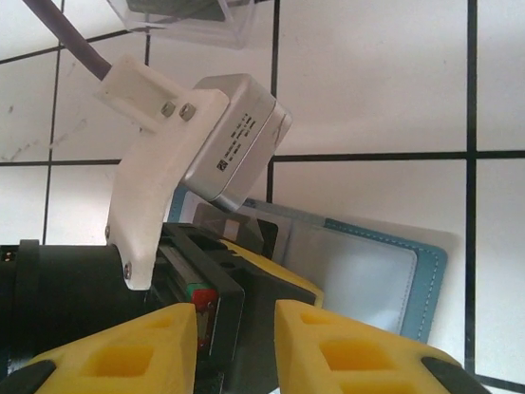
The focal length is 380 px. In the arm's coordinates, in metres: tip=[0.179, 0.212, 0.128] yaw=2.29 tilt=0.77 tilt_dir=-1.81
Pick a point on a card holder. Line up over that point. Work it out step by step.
Card holder: at (369, 271)
Where the gripper would land: (343, 276)
Error right in the image ≈ 0.013 m
Error up in the image ≈ 0.002 m
Image right, in the arm's axes = (cos(yaw), sin(yaw)) = (cos(2.29), sin(2.29)) = (-0.659, 0.752)
Image up, in the arm's axes = (-sin(yaw), cos(yaw)) = (-0.752, -0.659)
Move = error right × image right + error up × image up = 0.013 × (-0.659, 0.752) + 0.002 × (-0.752, -0.659) = (-0.010, 0.008) m
New position = tip + move = (0.179, 0.212) + (-0.010, 0.008) = (0.169, 0.220) m
Length of the move = √((-0.010)² + 0.008²) = 0.013 m
Lined up already (within 0.02 m)? 0.013 < 0.02, so yes
